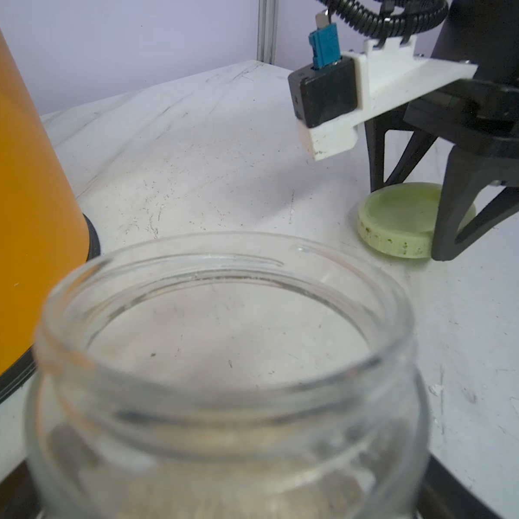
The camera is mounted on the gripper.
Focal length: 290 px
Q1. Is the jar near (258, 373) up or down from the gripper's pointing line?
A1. Down

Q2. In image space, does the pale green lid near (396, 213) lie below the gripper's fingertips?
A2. No

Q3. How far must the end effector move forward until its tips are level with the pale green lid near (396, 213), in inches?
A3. 6.6 in

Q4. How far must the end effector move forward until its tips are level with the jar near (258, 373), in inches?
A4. 2.4 in

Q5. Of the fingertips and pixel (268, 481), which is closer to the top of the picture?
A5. The fingertips

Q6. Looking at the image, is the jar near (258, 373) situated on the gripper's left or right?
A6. Right

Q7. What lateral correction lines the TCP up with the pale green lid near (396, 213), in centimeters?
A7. 13.5 cm to the right

